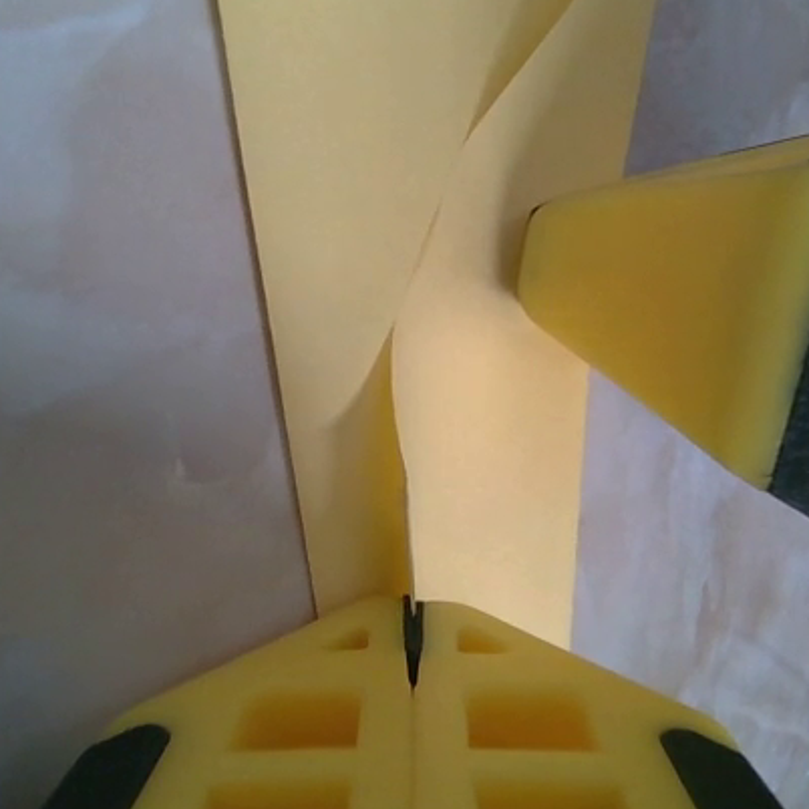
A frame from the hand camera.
Query: Quick check: fingertips to the yellow sheet at pixel (x=435, y=41), along the approach axis, how far?
Result: 35 millimetres
Query: Sighting down the gripper, is the yellow sheet at pixel (x=435, y=41) within 30 millimetres of that line?
Result: No
